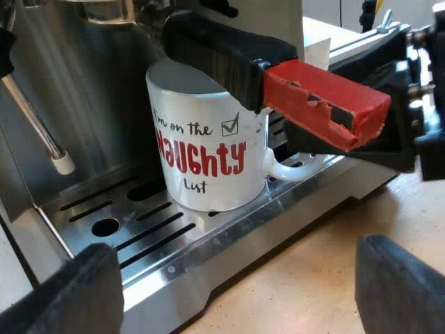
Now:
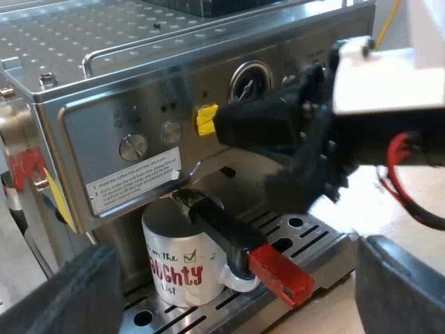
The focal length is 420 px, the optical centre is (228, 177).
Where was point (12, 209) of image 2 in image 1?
out of view
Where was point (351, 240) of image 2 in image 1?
hidden
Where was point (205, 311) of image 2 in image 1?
[194, 219]
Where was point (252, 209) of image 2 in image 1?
hidden
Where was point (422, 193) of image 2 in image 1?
out of view
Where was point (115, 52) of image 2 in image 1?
out of view
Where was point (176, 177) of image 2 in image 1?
out of view
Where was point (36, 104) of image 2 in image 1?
out of view
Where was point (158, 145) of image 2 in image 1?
out of view
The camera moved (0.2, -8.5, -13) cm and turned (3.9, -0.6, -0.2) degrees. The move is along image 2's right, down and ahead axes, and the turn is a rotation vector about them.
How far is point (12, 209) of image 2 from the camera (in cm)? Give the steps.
Same point in image 1: out of view, so can't triangulate
Depth ≈ 59.5 cm
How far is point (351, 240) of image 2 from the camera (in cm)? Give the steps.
Same point in image 1: hidden, so can't triangulate
Depth ≈ 51.2 cm
